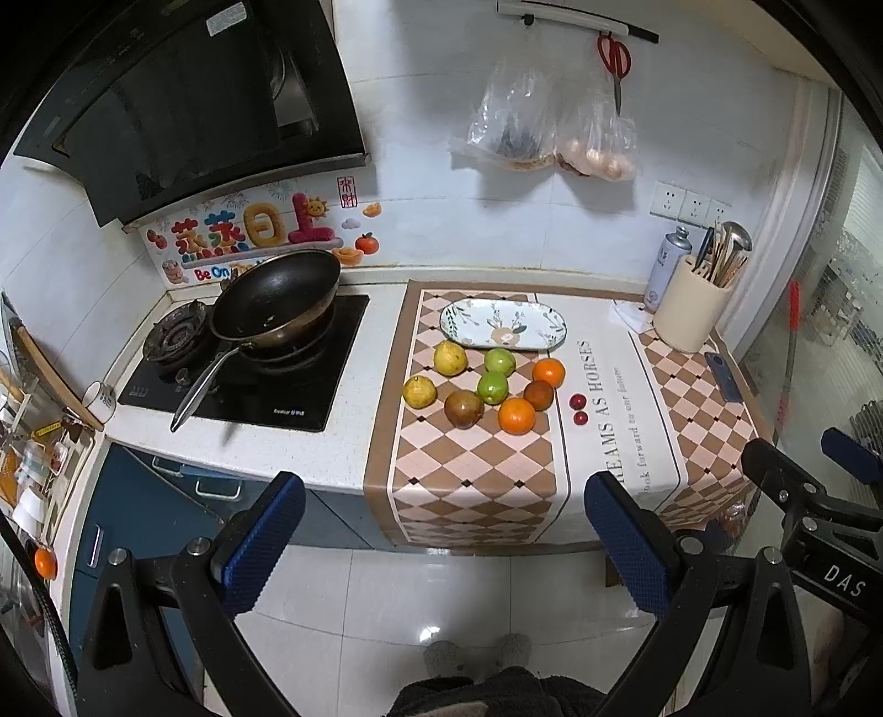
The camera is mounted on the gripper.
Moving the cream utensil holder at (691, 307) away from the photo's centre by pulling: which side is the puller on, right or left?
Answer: Right
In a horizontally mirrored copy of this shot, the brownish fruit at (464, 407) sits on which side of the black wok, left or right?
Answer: Left
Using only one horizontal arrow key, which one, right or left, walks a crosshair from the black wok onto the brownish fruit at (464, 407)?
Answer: Right
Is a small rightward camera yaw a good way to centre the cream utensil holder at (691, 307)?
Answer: Yes
